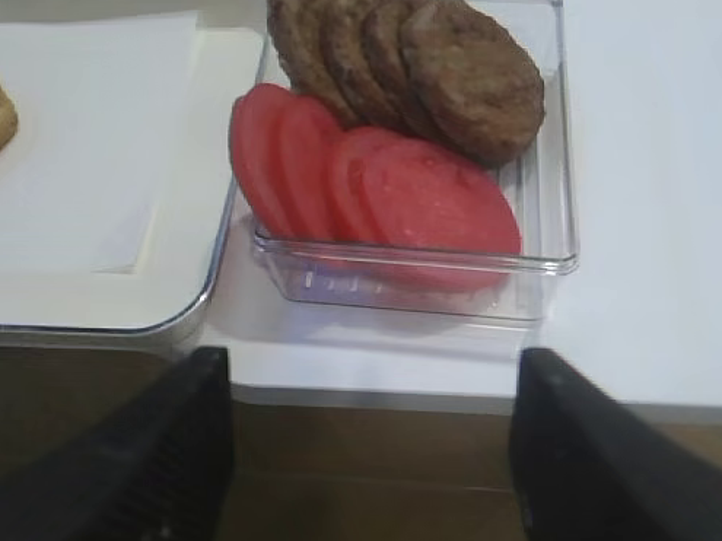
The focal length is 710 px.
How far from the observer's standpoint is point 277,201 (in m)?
0.28

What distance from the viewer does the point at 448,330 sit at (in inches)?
12.46

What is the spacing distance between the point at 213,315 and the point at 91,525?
251mm

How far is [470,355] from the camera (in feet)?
1.01

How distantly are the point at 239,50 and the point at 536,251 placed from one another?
0.734 ft

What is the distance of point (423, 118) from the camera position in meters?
0.34

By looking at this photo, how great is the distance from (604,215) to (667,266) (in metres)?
0.04

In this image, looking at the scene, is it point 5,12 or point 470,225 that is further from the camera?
point 5,12

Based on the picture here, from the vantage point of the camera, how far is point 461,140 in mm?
336

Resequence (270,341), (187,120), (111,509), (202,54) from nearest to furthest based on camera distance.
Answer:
(111,509)
(270,341)
(187,120)
(202,54)

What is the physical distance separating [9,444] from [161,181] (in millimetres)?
1067

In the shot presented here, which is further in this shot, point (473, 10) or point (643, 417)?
point (473, 10)

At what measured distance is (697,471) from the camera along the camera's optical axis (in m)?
0.08

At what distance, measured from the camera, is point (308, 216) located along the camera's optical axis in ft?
0.95

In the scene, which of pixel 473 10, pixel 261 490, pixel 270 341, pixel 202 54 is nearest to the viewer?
pixel 270 341

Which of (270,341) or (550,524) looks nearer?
(550,524)

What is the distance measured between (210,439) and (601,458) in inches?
2.59

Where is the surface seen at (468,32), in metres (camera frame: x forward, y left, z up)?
(0.364, -0.056, 0.122)

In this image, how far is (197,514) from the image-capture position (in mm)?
116

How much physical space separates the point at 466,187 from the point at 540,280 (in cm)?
5.6

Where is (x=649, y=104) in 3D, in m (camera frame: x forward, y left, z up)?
(0.400, -0.163, 0.094)

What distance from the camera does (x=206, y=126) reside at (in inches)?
15.64

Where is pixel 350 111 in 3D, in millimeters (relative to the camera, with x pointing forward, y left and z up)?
(346, 5, 78)
